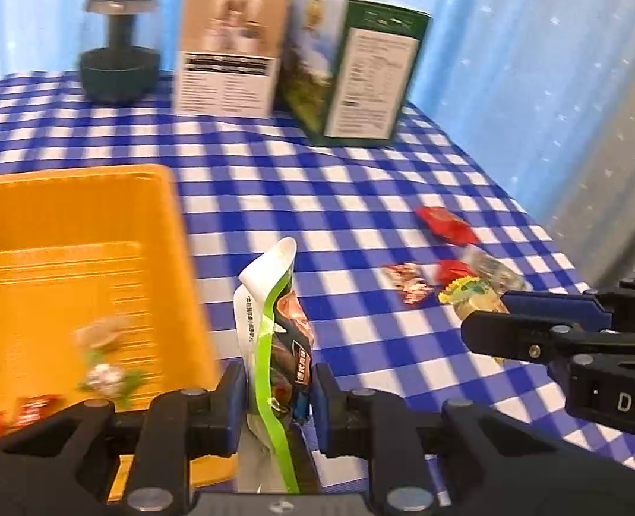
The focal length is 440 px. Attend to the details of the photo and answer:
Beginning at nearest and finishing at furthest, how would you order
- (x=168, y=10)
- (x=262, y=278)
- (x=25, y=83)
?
(x=262, y=278)
(x=25, y=83)
(x=168, y=10)

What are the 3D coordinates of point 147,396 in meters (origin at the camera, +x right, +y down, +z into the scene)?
(-0.115, 0.095, 0.278)

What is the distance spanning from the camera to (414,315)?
40.0cm

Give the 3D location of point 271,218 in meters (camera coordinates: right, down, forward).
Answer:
(-0.047, -0.040, 0.446)

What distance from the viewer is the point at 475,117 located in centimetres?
94.4

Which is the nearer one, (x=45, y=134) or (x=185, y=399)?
(x=185, y=399)

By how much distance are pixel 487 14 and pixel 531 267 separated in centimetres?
58.4

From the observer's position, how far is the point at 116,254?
14.23 inches

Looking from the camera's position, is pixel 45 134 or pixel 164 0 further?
pixel 164 0

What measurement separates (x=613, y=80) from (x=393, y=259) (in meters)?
0.924

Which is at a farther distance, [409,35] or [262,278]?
[409,35]

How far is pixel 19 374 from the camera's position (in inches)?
10.13

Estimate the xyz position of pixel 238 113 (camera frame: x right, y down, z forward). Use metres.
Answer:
(-0.107, -0.201, 0.588)

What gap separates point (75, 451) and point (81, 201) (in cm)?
32.4

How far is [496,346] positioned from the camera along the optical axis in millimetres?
171

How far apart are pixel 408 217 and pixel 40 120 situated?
1.611ft

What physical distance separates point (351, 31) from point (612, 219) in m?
1.069

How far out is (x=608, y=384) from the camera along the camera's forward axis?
0.110 metres

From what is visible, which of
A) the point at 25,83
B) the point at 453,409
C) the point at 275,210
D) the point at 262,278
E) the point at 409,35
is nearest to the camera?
the point at 453,409

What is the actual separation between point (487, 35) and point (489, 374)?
0.745 meters

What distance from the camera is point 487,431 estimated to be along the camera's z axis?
84 mm

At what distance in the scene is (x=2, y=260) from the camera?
318 millimetres

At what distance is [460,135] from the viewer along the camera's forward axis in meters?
0.975
